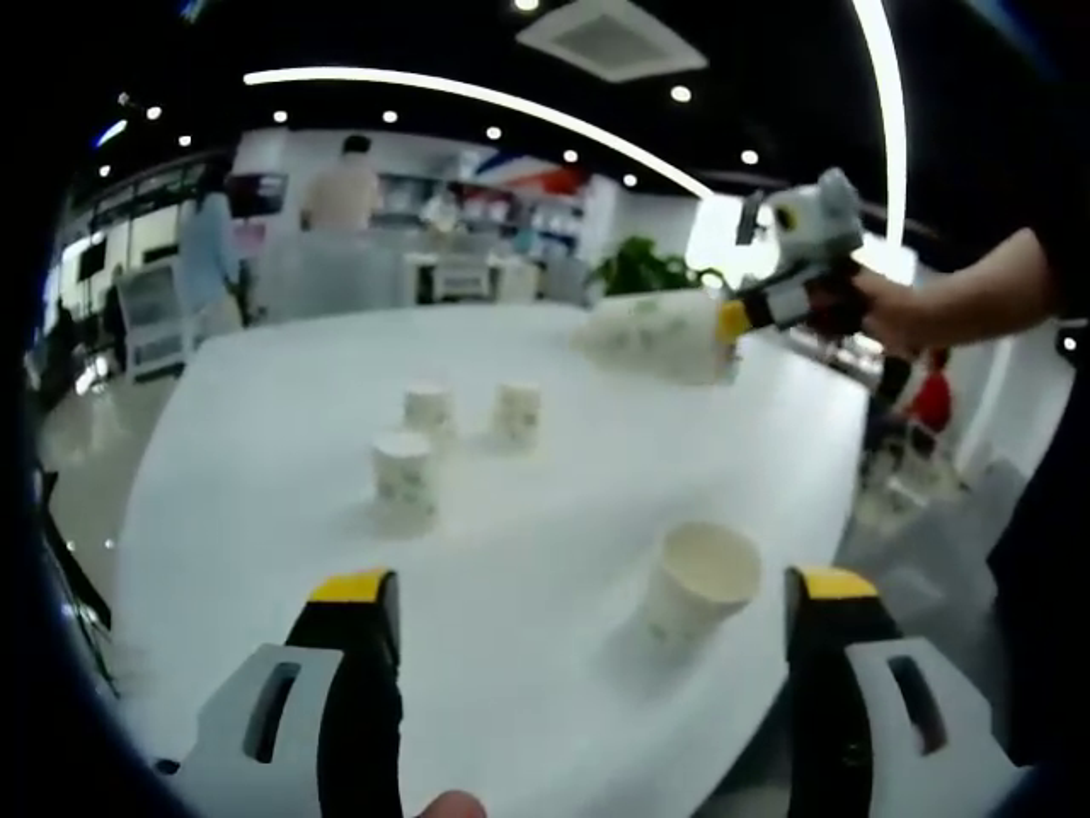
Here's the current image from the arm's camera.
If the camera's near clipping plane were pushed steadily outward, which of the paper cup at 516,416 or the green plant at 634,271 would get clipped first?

the paper cup

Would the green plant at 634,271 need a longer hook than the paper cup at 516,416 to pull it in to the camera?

yes

